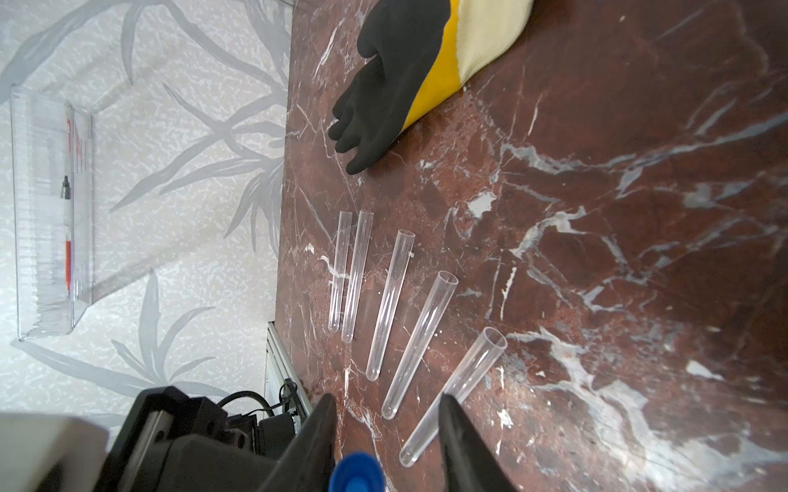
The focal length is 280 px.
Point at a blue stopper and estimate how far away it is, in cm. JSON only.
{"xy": [357, 475], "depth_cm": 8.0}
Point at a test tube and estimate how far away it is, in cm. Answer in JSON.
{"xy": [400, 255], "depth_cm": 24.7}
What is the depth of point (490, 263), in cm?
17.7
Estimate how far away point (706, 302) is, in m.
0.101
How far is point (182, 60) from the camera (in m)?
0.541
